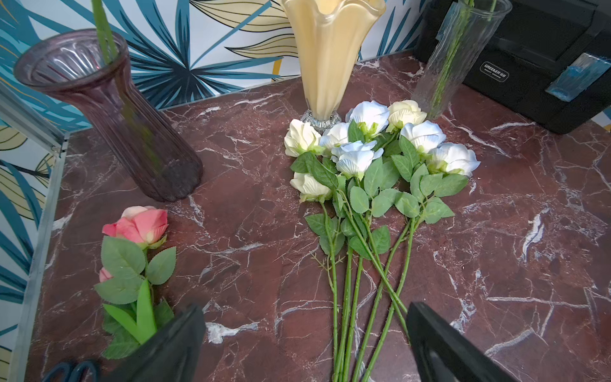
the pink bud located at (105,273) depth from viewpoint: 11.3in.
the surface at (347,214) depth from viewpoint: 13.1in.
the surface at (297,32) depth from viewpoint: 11.9in.
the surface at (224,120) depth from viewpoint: 18.9in.
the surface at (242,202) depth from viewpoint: 15.0in.
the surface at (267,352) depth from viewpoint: 10.9in.
